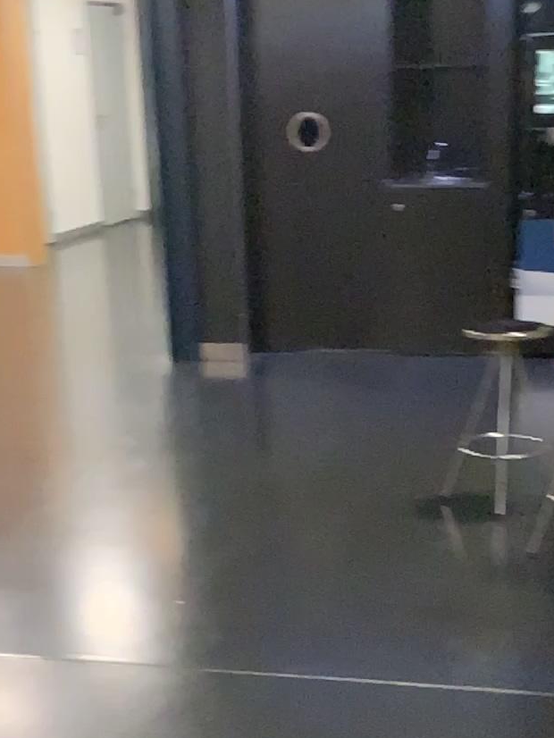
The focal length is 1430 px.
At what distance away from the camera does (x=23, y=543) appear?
4477 mm

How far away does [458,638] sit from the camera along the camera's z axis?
361 centimetres

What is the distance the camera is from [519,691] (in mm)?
3293

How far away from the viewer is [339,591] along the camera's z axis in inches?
157

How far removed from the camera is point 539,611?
378 centimetres
